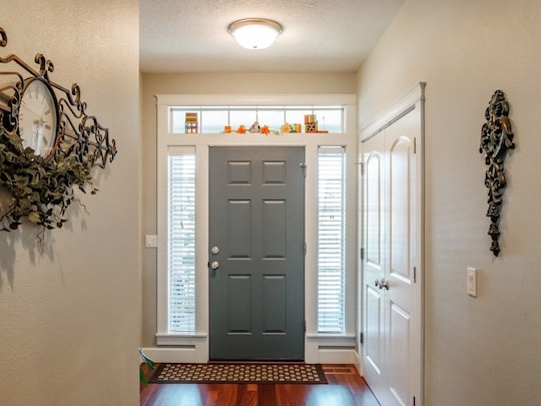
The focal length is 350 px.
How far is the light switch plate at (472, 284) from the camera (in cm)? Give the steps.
Endpoints: (471, 267), (471, 296)
Real size ≈ 12.5 cm
Apparent size = 296 - 267 = 29 px
Depth = focal length * real size / apparent size = 350 * 12.5 / 29 = 150.9 cm
